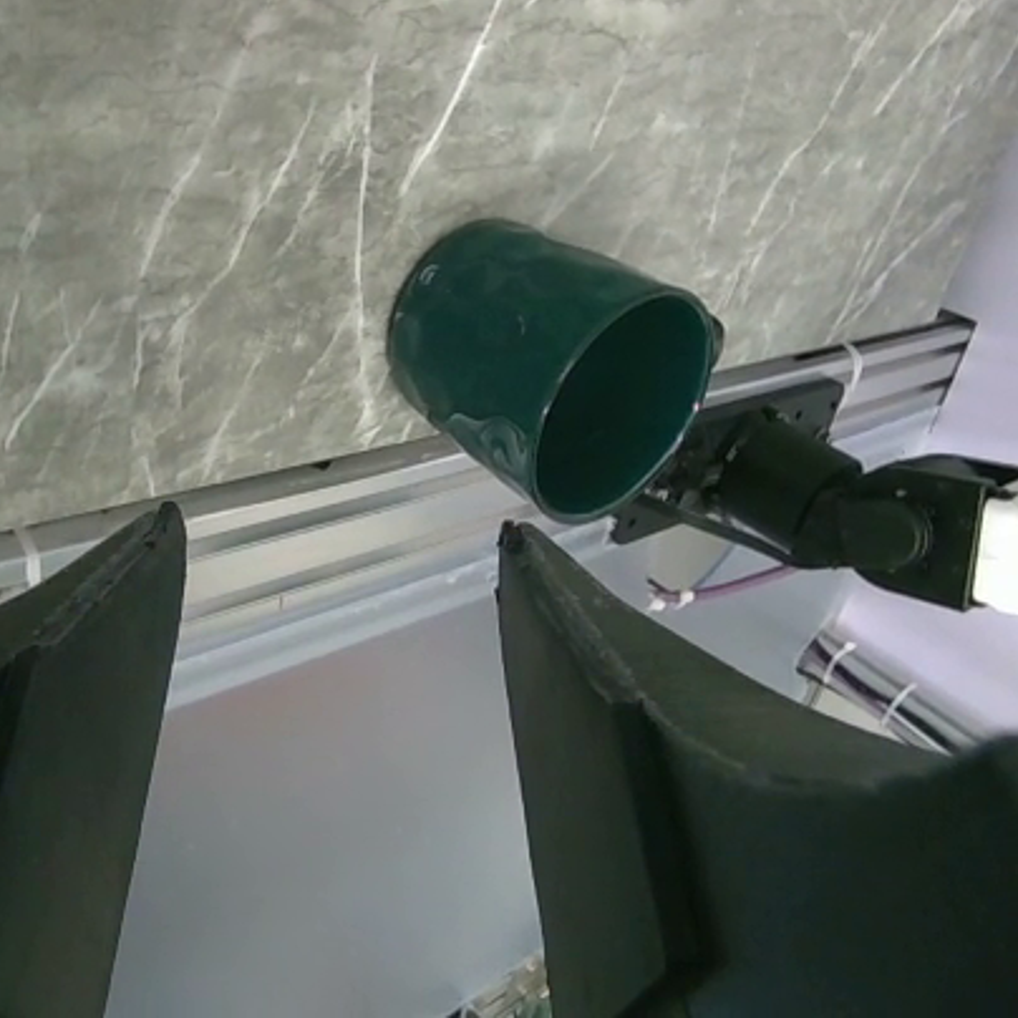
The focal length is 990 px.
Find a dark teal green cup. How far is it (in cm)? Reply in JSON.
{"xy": [565, 364], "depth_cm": 30.5}
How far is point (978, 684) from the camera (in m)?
0.770
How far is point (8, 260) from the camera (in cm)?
27.1
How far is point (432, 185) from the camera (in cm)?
35.0
